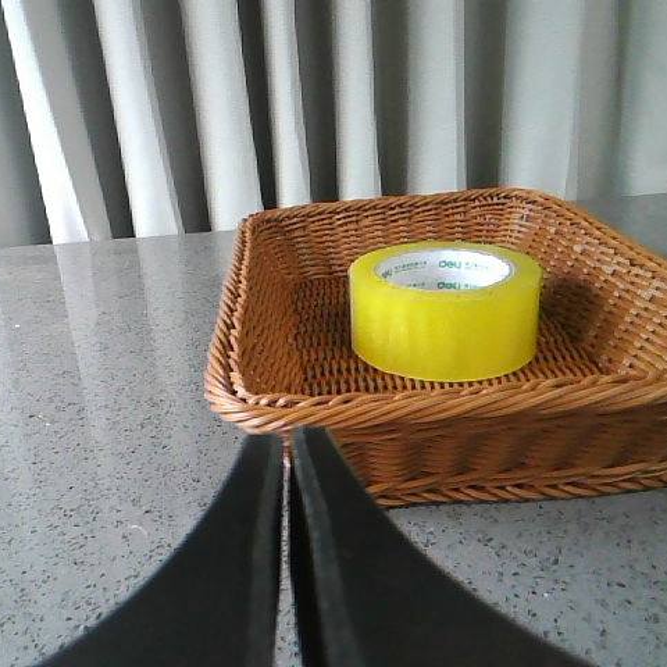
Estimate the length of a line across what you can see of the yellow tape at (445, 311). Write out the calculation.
Real span: about 10.5 cm
Edges: (352, 311), (537, 311)
Span in pixels = 537 - 352 = 185 px
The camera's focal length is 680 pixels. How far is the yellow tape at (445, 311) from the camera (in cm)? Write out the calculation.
Depth = focal length * real span / span in pixels = 680 * 10.5 / 185 = 38.6 cm
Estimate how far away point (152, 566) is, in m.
0.280
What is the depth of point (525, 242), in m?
0.522
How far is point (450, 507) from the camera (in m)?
0.300
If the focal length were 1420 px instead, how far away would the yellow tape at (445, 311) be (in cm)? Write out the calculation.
Depth = focal length * real span / span in pixels = 1420 * 10.5 / 185 = 80.6 cm
